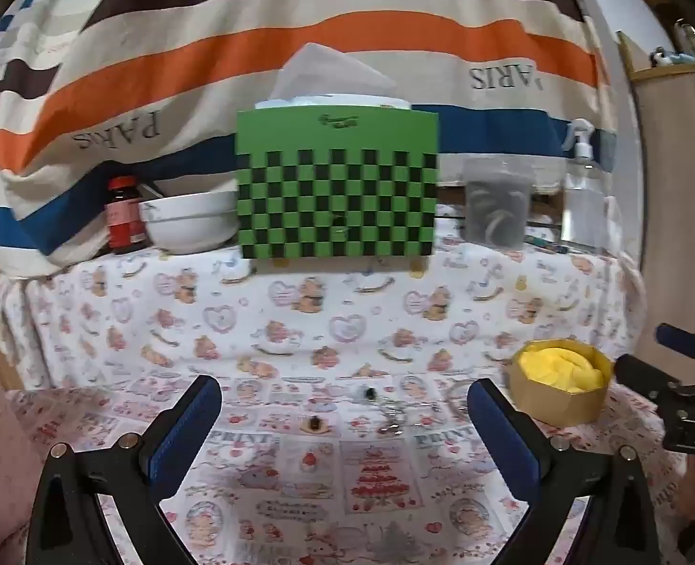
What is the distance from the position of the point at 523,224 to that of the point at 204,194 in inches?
13.84

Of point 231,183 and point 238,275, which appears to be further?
point 231,183

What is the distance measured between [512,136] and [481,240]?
6.40 inches

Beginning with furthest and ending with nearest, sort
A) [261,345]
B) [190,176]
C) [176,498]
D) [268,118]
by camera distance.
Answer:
[190,176] → [261,345] → [268,118] → [176,498]

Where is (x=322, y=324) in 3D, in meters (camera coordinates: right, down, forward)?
(-0.025, 0.042, 0.291)

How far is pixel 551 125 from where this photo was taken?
0.972ft

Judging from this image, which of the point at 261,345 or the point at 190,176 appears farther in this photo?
the point at 190,176

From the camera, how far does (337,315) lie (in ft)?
0.950

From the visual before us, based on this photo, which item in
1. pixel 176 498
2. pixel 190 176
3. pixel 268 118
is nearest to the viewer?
pixel 176 498

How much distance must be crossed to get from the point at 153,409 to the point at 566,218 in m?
0.589

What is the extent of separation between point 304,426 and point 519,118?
44.0 centimetres

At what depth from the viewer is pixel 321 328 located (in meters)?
0.292

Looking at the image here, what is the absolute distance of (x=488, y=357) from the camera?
0.321m

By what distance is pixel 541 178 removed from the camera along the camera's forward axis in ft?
1.042

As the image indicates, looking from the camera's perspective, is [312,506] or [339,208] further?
[339,208]

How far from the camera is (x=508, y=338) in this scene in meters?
0.317

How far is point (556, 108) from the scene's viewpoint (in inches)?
12.08

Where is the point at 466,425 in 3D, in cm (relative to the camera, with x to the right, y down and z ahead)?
(10.9, 12.8, 22.7)

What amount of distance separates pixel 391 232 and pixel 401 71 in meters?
0.227

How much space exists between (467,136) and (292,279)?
0.296 m

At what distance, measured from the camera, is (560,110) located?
30.7 cm

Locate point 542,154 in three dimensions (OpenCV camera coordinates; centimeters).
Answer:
(26.6, -17.7, 30.6)

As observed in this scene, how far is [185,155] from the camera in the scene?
0.312 meters
